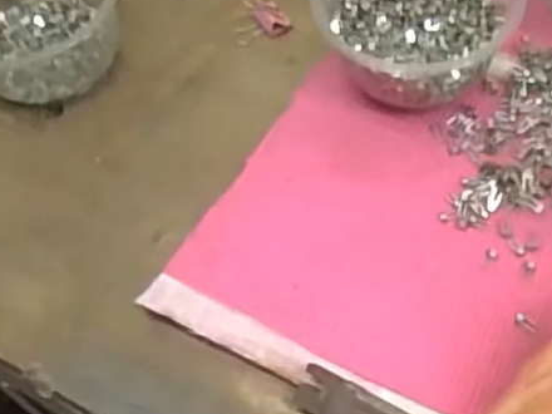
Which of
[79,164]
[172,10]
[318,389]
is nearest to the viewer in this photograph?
[318,389]

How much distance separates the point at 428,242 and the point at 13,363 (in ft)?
0.721

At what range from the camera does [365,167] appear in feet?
1.493

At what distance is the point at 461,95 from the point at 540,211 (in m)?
0.088

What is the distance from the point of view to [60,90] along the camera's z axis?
511mm

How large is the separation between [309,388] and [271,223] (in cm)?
9.3

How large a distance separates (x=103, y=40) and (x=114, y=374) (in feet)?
0.703

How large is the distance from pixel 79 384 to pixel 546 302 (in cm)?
23.6

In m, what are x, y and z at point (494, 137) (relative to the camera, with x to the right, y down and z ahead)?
(0.124, -0.039, 0.454)

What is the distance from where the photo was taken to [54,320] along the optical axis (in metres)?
0.445

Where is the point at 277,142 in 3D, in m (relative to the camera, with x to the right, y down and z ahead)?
(0.001, -0.037, 0.467)

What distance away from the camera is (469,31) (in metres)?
0.464

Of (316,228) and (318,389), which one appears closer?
(318,389)

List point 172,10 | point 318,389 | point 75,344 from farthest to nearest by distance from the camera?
point 172,10 → point 75,344 → point 318,389

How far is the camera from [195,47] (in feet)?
1.764

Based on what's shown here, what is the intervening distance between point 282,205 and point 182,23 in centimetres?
17.4

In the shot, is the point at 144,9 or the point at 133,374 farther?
the point at 144,9

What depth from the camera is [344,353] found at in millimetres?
402

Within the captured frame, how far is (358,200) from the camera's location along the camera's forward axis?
0.445 m

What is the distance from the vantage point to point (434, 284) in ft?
1.364

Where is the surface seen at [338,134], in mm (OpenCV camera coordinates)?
(36, -42, 468)

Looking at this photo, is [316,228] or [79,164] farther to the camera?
[79,164]

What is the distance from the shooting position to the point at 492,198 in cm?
43.3
